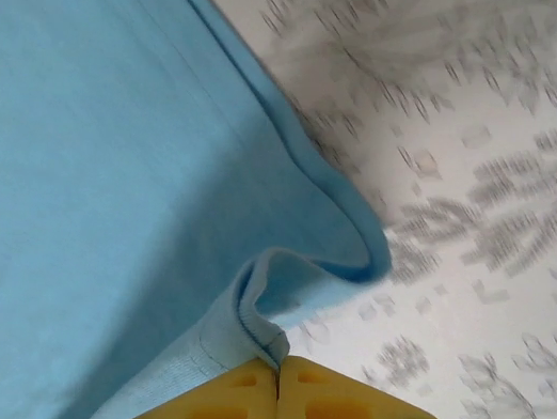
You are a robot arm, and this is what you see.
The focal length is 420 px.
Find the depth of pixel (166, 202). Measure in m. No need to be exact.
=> About 0.18 meters
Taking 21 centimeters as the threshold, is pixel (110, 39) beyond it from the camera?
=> No
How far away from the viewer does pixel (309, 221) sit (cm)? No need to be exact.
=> About 16 centimeters
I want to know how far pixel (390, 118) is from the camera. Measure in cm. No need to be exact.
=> About 14 centimeters
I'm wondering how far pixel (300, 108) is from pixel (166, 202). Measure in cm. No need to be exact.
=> About 8 centimeters
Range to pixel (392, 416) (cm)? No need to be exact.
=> About 6 centimeters
